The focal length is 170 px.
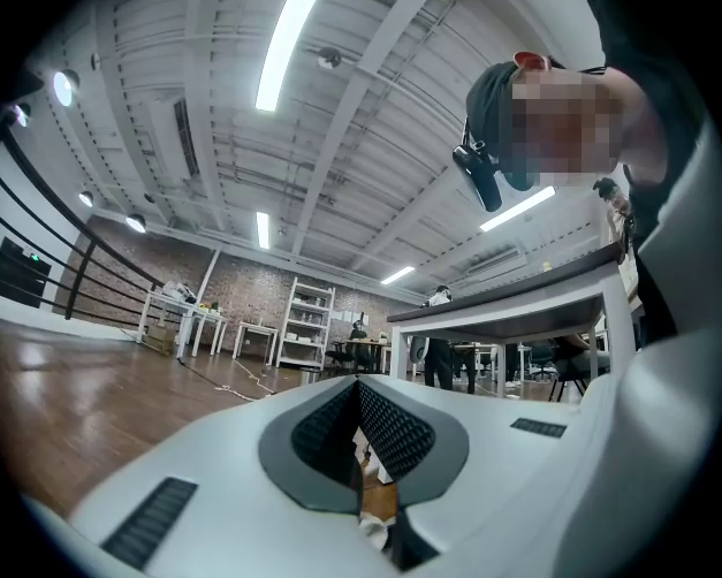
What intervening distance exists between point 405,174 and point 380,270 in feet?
10.032

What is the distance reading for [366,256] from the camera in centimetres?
381.9

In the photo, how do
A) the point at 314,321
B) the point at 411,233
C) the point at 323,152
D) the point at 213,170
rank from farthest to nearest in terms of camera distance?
1. the point at 314,321
2. the point at 411,233
3. the point at 213,170
4. the point at 323,152

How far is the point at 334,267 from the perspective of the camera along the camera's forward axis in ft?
14.691

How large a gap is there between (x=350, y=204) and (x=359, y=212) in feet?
0.813

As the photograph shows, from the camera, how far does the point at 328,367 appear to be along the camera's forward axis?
12.961ft

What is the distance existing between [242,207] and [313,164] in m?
1.999

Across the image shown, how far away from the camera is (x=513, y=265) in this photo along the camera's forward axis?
3.358m

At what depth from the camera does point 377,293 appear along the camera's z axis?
5.502m

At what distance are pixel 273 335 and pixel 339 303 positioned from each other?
1.933m

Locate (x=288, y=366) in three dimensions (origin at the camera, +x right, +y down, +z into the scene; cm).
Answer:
(-161.0, 173.3, 351.4)

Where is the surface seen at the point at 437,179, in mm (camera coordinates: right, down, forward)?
(1084, -1571, 2130)

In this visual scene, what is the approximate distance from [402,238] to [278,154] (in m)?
2.795

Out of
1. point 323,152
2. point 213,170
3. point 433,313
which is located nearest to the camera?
point 433,313

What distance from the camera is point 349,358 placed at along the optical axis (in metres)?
3.330

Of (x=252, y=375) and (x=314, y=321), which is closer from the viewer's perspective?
(x=252, y=375)

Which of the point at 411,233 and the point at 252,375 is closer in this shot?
the point at 252,375

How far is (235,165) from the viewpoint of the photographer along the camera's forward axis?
207.1 centimetres

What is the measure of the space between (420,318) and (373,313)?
469.4cm

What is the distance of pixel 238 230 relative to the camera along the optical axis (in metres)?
3.810

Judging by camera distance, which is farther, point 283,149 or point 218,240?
point 218,240

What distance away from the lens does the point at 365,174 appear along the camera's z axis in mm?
2277

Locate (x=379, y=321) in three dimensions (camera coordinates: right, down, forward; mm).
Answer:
(568, 1014, 5281)
